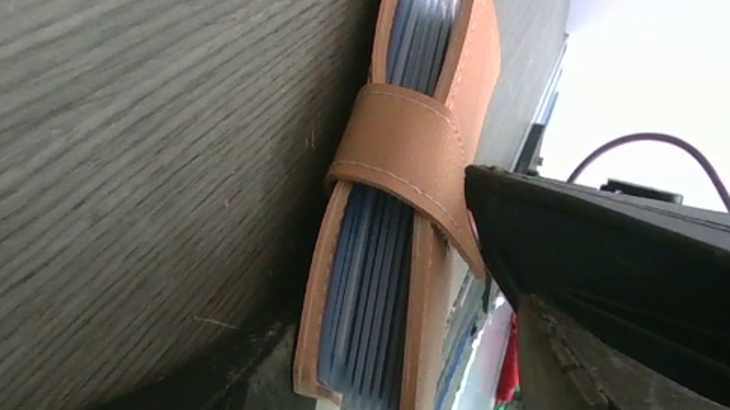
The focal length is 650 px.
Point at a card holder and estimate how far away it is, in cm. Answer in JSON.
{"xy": [407, 146], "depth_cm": 13.8}
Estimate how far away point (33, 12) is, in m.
0.066
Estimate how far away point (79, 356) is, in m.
0.084
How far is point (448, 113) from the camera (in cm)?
14.8
